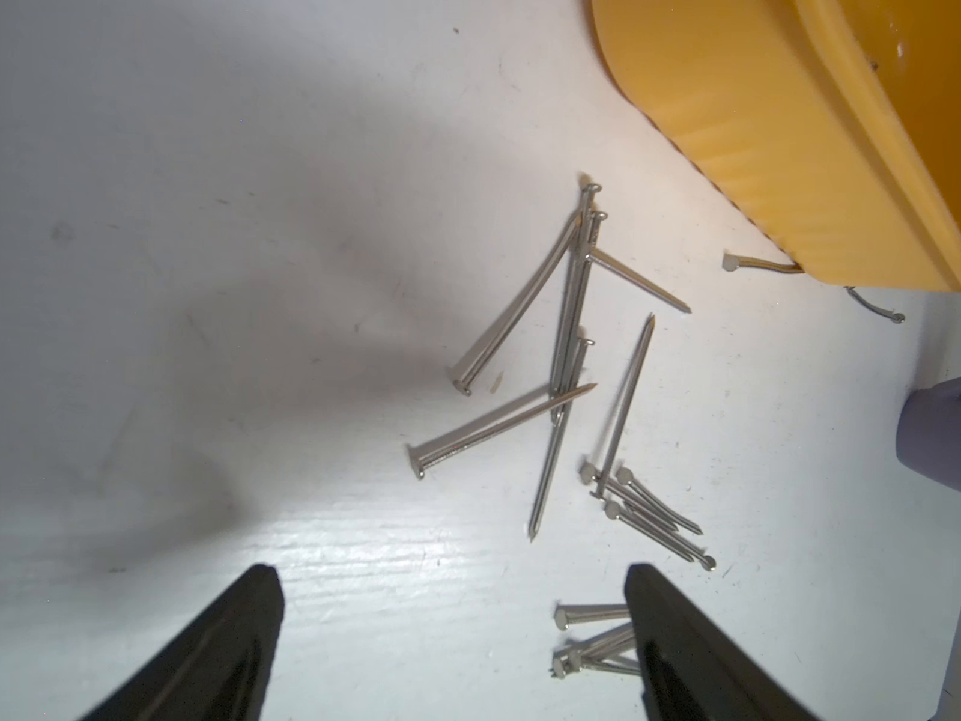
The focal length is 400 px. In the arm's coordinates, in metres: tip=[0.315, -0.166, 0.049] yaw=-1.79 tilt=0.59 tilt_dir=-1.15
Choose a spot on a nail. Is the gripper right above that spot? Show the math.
Nail: pixel (439, 454)
Going straight down, the gripper lands at: (400, 509)
Offset right in the image ≈ 0.013 m
Offset up in the image ≈ 0.015 m
Image right, in the arm's axes = (cos(yaw), sin(yaw)) = (cos(-1.79), sin(-1.79)) = (-0.217, -0.976)
Image up, in the arm's axes = (-sin(yaw), cos(yaw)) = (0.976, -0.217)
Move = offset right × image right + offset up × image up = 0.013 × (-0.217, -0.976) + 0.015 × (0.976, -0.217) = (0.012, -0.016) m
Goal = tip + move = (0.315, -0.166) + (0.012, -0.016) = (0.327, -0.182) m
Length of the move = √(0.012² + (-0.016)²) = 0.02000 m
Lined up (within 0.02 m)? 0.02000 ≥ 0.02, so no
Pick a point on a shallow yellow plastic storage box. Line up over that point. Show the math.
Shallow yellow plastic storage box: pixel (856, 113)
Going straight down, the gripper lands at: (400, 509)
Offset right in the image ≈ 0.119 m
Offset up in the image ≈ 0.111 m
Image right, in the arm's axes = (cos(yaw), sin(yaw)) = (cos(-1.79), sin(-1.79)) = (-0.217, -0.976)
Image up, in the arm's axes = (-sin(yaw), cos(yaw)) = (0.976, -0.217)
Move = offset right × image right + offset up × image up = 0.119 × (-0.217, -0.976) + 0.111 × (0.976, -0.217) = (0.083, -0.140) m
Goal = tip + move = (0.315, -0.166) + (0.083, -0.140) = (0.398, -0.306) m
Length of the move = √(0.083² + (-0.140)²) = 0.163 m
Lined up before moving (within 0.02 m)? 0.163 ≥ 0.02, so no
